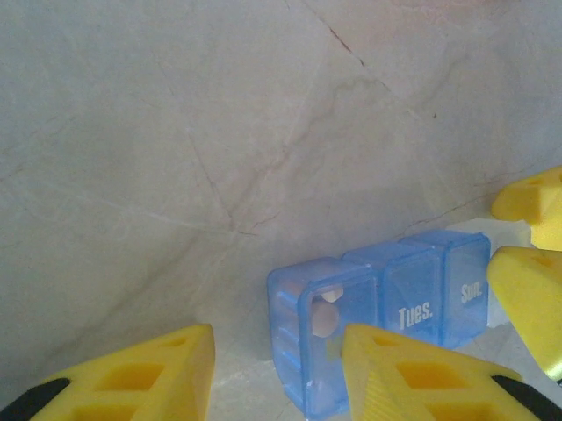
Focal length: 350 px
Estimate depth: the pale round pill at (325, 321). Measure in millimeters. 92 mm
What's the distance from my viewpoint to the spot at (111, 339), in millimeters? 85 mm
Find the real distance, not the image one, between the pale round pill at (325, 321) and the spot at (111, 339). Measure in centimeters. 5.5 cm
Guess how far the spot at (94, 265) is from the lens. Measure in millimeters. 81 mm
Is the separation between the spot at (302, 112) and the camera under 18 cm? yes
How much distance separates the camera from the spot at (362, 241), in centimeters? 12.4 cm
